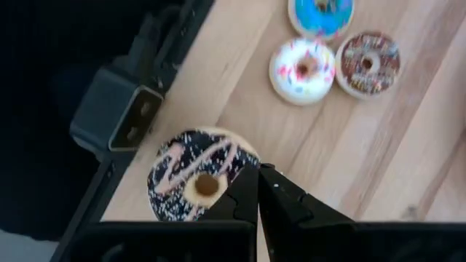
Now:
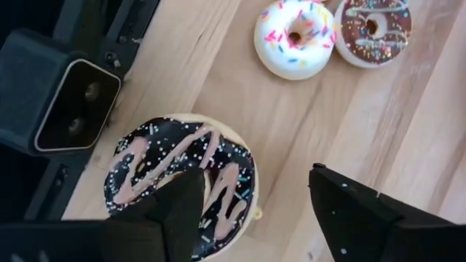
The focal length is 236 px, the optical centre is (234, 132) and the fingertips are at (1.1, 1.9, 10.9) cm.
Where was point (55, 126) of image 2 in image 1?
[121, 133]
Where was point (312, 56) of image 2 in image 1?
[315, 86]
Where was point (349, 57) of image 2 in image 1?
[346, 88]
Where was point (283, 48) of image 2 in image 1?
[292, 79]
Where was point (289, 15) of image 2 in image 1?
[298, 54]
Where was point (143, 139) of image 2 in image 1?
[179, 145]
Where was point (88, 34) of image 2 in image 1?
[146, 66]
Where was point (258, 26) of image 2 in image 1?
[273, 61]
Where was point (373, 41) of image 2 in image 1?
[367, 76]
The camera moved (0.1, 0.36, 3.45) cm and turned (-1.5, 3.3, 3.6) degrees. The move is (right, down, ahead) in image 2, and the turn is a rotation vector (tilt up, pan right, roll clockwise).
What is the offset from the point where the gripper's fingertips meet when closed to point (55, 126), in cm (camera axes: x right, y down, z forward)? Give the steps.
In image 1: (121, 133)
Lens distortion: small
With the camera's turn undone = (121, 133) rotated by (1.5, -3.3, -3.6) degrees = (104, 135)
Shift in x = 104 - 55 = 49 px
Pixels from centre = 104 - 234 = -130 px
Depth = (focal length · move right - pixels from centre · move ahead) / shift = (236 · 0.1 - (-130) · 3.45) / 49 = (23.6 - (-448.5)) / 49 = 472.1 / 49 = 9.6 cm
Right of the camera = (x - centre x) · depth / focal length = (55 - 234) · 9.6 / 236 = -7.3 cm
Down from the camera = (y - centre y) · depth / focal length = (126 - 132) · 9.6 / 236 = -0.2 cm
From the fingertips = (right, down, depth) - fingertips = (-7.3, -0.2, 9.6) - (1.1, 1.9, 10.9) = (-8.4, -2.1, -1.3) cm
Between the fingers? no
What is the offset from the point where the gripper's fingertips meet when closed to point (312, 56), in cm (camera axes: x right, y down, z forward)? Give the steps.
In image 1: (315, 86)
Lens distortion: small
With the camera's turn undone = (315, 86) rotated by (1.5, -3.3, -3.6) degrees = (297, 76)
Shift in y = 76 - 56 = 20 px
Pixels from centre = 76 - 132 = -56 px
Depth = (focal length · move down - pixels from centre · move ahead) / shift = (236 · 0.36 - (-56) · 3.45) / 20 = (84.96 - (-193.2)) / 20 = 278.16 / 20 = 13.9 cm
Right of the camera = (x - centre x) · depth / focal length = (312 - 234) · 13.9 / 236 = 4.6 cm
Down from the camera = (y - centre y) · depth / focal length = (56 - 132) · 13.9 / 236 = -4.5 cm
From the fingertips = (right, down, depth) - fingertips = (4.6, -4.5, 13.9) - (1.1, 1.9, 10.9) = (3.5, -6.4, 3.0) cm
Between the fingers? no
